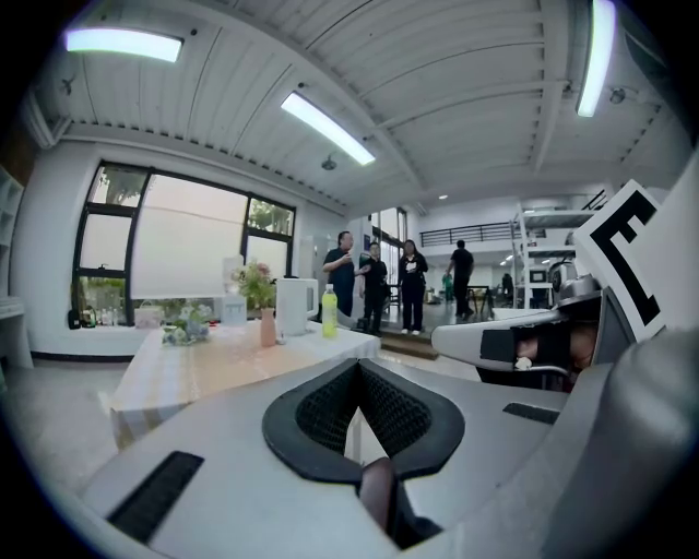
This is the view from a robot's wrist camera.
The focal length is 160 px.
Of the spot at pixel column 362, row 247 and the spot at pixel column 215, row 183, which one is farther from the camera? Tell me briefly.
The spot at pixel column 362, row 247, by depth.
Of the spot at pixel column 477, row 182 and the spot at pixel column 398, row 233, which one is farther from the camera? Tell me briefly.
The spot at pixel column 398, row 233, by depth.
Of the spot at pixel column 310, row 346 and the spot at pixel column 234, row 385, which one is farther from the camera? Tell me briefly.
The spot at pixel column 310, row 346, by depth.
